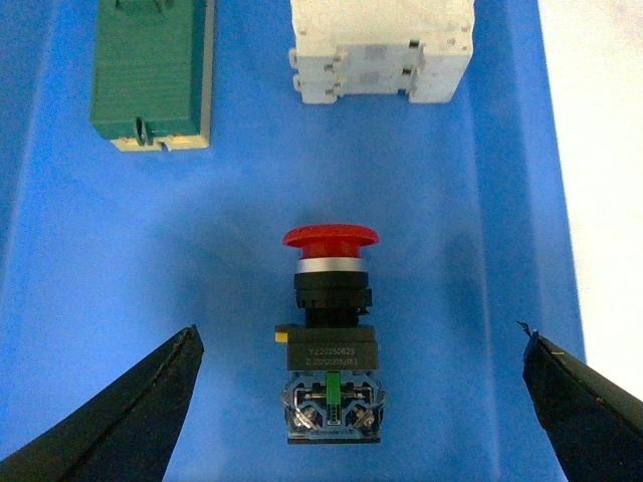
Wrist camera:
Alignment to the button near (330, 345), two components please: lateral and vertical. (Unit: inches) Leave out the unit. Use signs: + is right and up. (-0.2, -1.2)
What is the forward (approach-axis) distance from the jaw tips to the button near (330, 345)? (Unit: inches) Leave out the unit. 1.1
